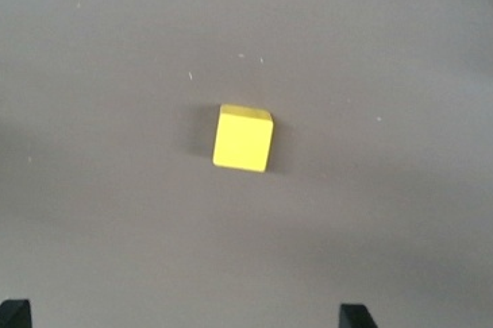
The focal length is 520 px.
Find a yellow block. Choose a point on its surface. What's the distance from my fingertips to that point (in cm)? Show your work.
Where the fingertips would meet: pixel (190, 316), depth ≈ 16.4 cm
Yellow block: pixel (243, 137), depth ≈ 48.7 cm
Forward = object depth - fingertip depth = 48.7 - 16.4 = 32.3 cm
Right of the fingertips ≈ 2.8 cm
Down from the fingertips ≈ -5.0 cm
Straight-line distance = √(forward² + right² + down²) = √(32.3² + 2.8² + (-5.0)²) = 32.8 cm
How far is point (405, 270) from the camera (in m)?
0.557
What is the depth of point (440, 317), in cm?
56.8
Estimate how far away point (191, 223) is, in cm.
55.7
